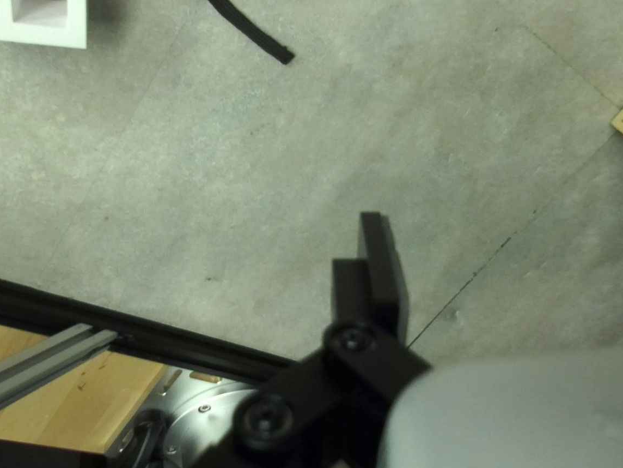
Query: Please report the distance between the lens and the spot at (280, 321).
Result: 18.1in.
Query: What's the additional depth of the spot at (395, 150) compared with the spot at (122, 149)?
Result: 2.1in.
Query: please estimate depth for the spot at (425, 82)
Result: 14.3in.
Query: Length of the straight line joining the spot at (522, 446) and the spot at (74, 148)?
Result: 12.3in.
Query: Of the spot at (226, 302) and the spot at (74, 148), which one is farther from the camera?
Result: The spot at (226, 302).
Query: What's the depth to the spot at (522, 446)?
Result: 2.7in.
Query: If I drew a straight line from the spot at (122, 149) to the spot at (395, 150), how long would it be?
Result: 6.9in.
